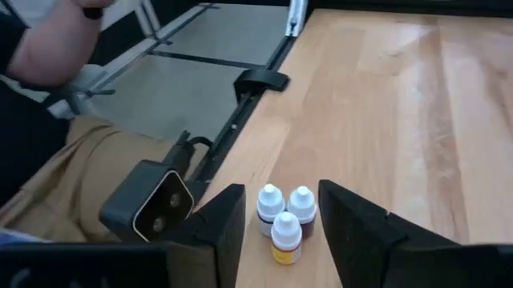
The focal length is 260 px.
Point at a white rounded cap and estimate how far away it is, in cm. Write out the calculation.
Position in the image: (271, 202)
Endpoints: (258, 202), (284, 202)
Apparent span = 284 − 258 = 26 px
Actual span ≈ 1.5 cm
Depth = focal length × actual span ÷ apparent span = 260 × 1.5 ÷ 26 = 15.0 cm
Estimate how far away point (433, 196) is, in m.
0.188
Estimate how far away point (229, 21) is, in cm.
249.8
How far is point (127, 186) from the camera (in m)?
0.153
